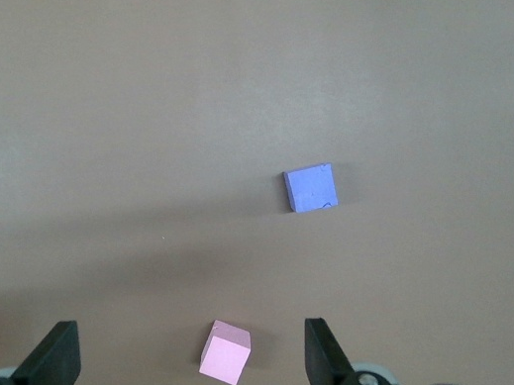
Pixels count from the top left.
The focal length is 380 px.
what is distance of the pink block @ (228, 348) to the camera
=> 0.559 m.
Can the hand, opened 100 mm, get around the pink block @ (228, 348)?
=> Yes.
